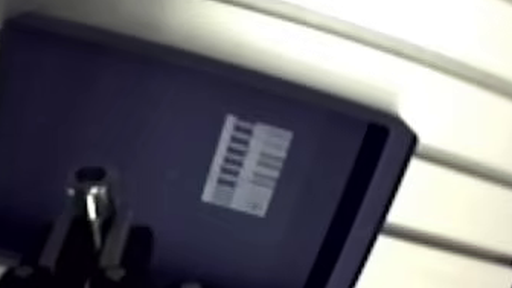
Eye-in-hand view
### What does the white label at (253,147) measure across?
3.6 cm

